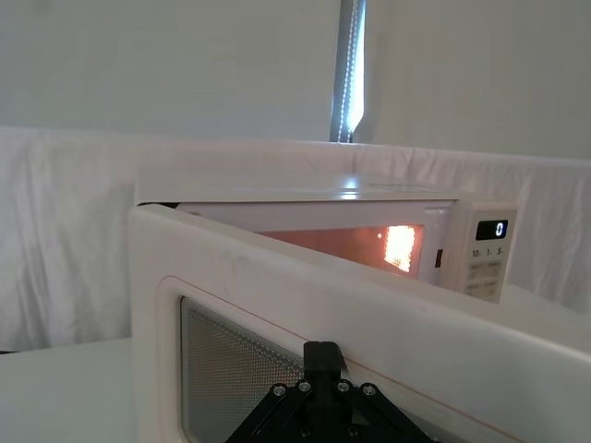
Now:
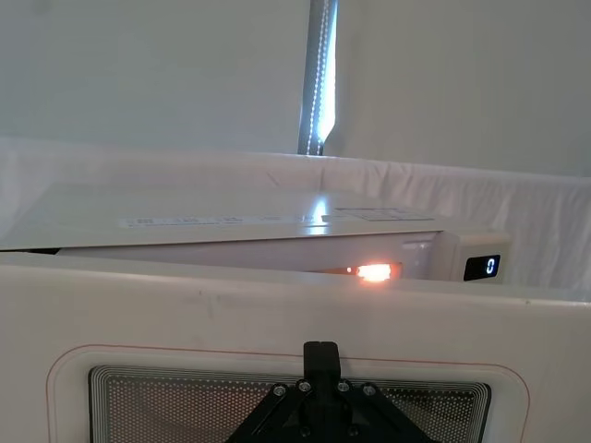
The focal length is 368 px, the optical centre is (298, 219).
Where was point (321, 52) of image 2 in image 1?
[351, 48]
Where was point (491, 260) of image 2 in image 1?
[500, 224]
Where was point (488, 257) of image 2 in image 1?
[497, 222]
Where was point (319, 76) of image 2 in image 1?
[349, 70]
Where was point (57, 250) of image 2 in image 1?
[177, 204]
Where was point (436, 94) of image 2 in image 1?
[459, 84]
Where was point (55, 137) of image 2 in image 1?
[122, 132]
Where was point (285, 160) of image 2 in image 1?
[322, 147]
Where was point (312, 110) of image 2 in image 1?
[342, 102]
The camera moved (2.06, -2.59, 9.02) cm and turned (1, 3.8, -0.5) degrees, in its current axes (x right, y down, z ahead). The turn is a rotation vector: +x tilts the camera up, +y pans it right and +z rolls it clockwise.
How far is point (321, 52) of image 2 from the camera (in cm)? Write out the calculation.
In image 1: (351, 48)
Lens distortion: small
Corrected for the turn = (351, 48) rotated by (-1, -3.8, 0.5) degrees = (327, 57)
Disparity in x = 327 - 321 = 6 px, too small to triangulate
Estimated depth ≈ 83.3 cm
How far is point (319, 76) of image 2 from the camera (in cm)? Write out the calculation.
In image 1: (349, 70)
Lens distortion: small
Corrected for the turn = (349, 70) rotated by (-1, -3.8, 0.5) degrees = (325, 79)
Disparity in x = 325 - 319 = 6 px, too small to triangulate
Estimated depth ≈ 85.3 cm
